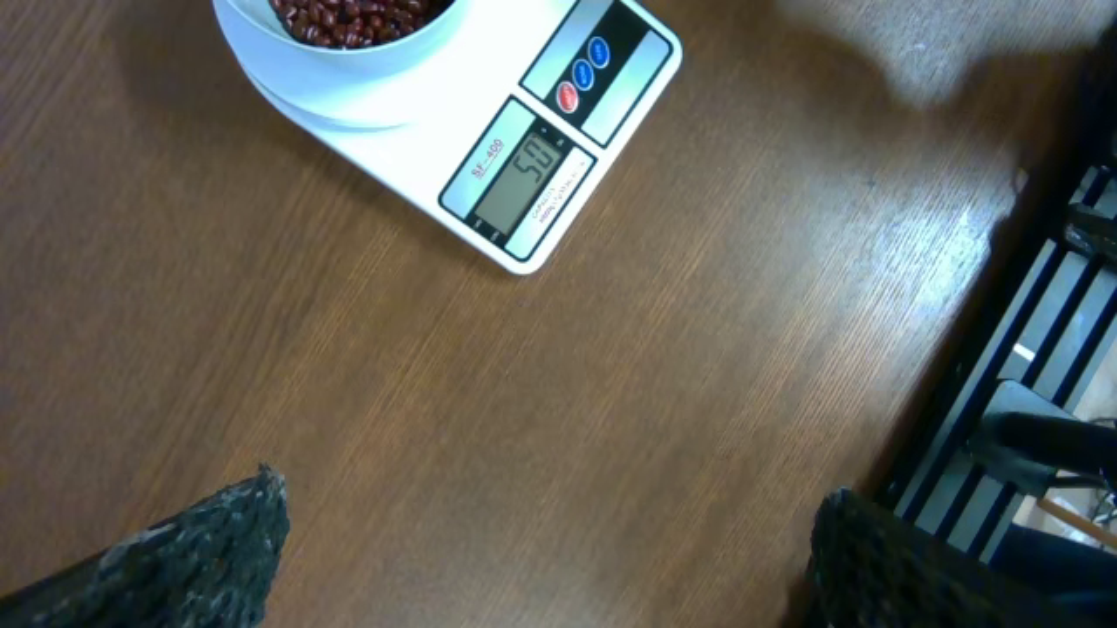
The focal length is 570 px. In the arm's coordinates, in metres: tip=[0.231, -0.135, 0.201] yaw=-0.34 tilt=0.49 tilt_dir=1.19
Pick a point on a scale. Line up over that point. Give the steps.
Scale: pixel (486, 112)
Spot straight below the gripper: (549, 391)
Gap right in the picture ≈ -0.034 m
Gap up in the picture ≈ 0.143 m
Picture right, in the arm's axes = (cos(yaw), sin(yaw)) = (cos(-0.34), sin(-0.34)) = (0.943, -0.333)
Picture up, in the arm's axes = (-sin(yaw), cos(yaw)) = (0.333, 0.943)
Move = gap right * picture right + gap up * picture up = -0.034 * (0.943, -0.333) + 0.143 * (0.333, 0.943) = (0.016, 0.146) m
New position = tip + move = (0.231, -0.135) + (0.016, 0.146) = (0.247, 0.011) m
Distance to move = sqrt(0.016^2 + 0.146^2) = 0.147 m
Lined up to begin with (within 0.02 m)? 0.147 >= 0.02, so no
